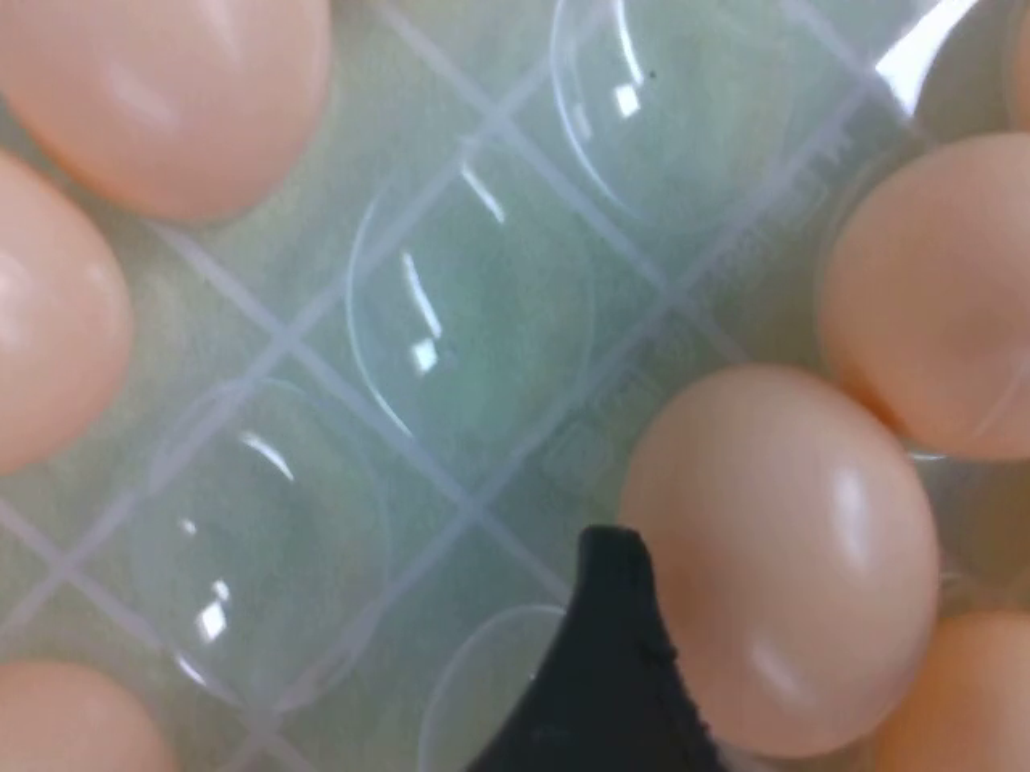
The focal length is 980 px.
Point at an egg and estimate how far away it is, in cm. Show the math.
Pixel: (789, 555)
Edge pixels: (718, 373), (864, 734)
Size in the image = √((864 − 718)² + (734 − 373)²) = 389 px
Actual size ≈ 5.1 cm
Depth = focal length × actual size ÷ size in the image = 980 × 5.1 ÷ 389 = 12.8 cm
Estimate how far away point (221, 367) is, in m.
0.153
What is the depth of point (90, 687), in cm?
13.7
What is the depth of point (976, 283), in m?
0.126
